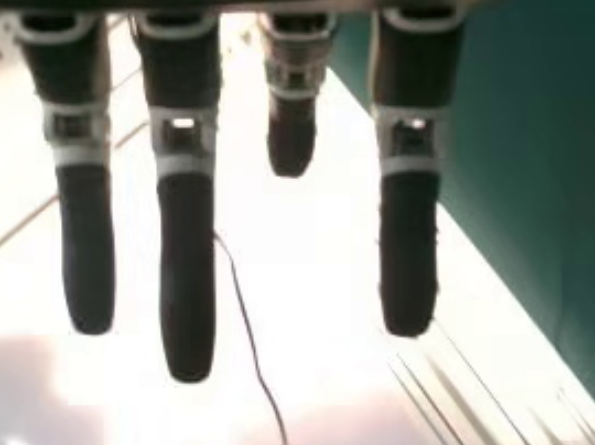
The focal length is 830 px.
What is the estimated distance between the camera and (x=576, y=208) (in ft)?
2.147

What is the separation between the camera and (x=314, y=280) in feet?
2.315

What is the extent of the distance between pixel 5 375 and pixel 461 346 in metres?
0.426

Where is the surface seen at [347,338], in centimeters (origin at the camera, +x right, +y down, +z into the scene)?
(4.2, 9.6, 68.8)

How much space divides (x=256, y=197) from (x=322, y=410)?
19.8cm

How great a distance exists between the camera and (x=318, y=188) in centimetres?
72.4

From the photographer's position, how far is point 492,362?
0.649 metres

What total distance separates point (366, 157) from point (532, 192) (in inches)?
5.68

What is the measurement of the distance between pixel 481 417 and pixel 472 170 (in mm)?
202

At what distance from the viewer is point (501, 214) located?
67.1cm

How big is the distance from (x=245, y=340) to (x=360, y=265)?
0.118 m

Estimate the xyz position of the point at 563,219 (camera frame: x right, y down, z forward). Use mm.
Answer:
(215, -3, 655)

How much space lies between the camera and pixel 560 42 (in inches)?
26.98

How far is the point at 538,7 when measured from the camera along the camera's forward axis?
0.696 meters

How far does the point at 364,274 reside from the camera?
69.7 cm

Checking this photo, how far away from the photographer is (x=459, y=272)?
675 mm

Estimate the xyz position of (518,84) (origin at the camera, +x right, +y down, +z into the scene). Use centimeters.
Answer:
(18.9, -11.6, 68.9)
